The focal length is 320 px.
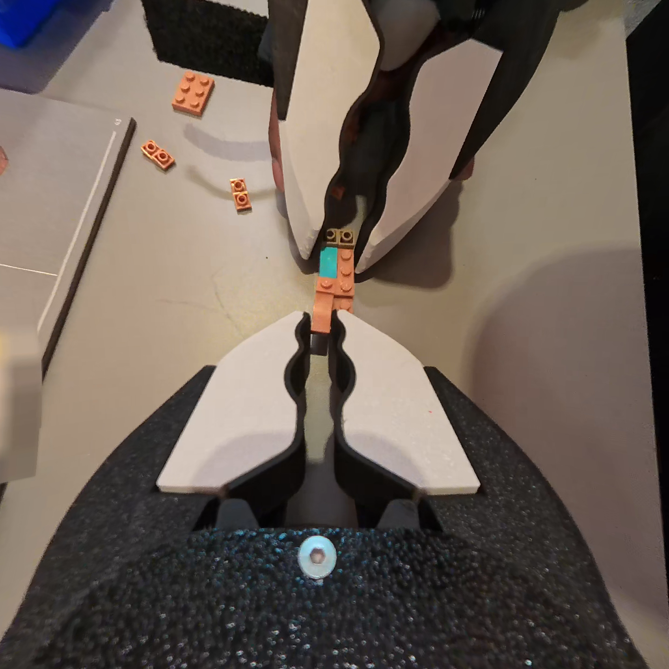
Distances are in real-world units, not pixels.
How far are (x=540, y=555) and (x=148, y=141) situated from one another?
22.0cm

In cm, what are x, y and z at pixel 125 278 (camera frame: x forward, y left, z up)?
(15.0, 10.1, 2.7)

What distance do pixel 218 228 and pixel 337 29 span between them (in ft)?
0.311

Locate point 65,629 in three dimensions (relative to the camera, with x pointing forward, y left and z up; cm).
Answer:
(4.0, 3.6, -3.9)

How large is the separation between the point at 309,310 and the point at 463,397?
0.303 feet

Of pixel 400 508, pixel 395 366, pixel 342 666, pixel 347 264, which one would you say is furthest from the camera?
pixel 347 264

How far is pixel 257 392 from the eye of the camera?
0.275ft

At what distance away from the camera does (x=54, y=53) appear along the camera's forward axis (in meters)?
0.172

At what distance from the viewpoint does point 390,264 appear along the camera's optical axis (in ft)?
0.562

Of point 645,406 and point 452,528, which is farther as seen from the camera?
point 645,406

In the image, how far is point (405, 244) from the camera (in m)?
0.175

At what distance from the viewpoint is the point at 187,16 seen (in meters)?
0.125

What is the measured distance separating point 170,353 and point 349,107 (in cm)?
12.6

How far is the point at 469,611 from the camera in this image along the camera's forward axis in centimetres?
4.4

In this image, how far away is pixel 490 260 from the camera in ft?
0.591

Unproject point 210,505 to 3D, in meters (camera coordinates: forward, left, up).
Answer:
(0.059, 0.024, -0.033)

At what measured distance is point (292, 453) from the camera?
6.9 cm

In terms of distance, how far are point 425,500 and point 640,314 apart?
0.657 feet

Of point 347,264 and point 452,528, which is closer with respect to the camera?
point 452,528

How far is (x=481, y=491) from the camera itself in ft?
0.207

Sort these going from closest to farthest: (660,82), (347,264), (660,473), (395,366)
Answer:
(395,366), (347,264), (660,473), (660,82)

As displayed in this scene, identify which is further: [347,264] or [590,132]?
[590,132]
